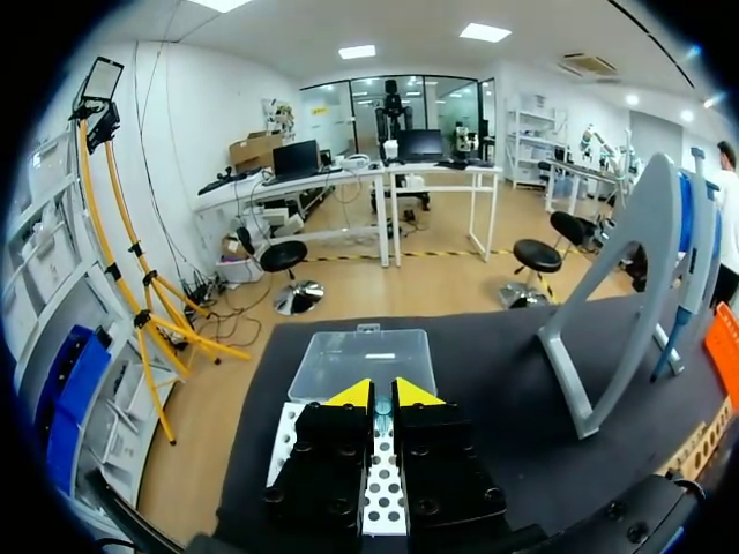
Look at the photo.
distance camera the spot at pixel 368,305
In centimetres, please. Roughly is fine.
156 centimetres, roughly.

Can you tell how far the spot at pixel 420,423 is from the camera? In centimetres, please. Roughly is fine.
The camera is 7 centimetres from the spot at pixel 420,423.

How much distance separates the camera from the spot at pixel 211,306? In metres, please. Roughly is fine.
Somewhere near 1.69 metres.

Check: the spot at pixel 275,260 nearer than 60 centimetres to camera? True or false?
false

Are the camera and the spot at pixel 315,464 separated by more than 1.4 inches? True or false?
true

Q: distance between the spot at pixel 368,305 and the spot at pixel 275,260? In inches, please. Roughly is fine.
26 inches or so.

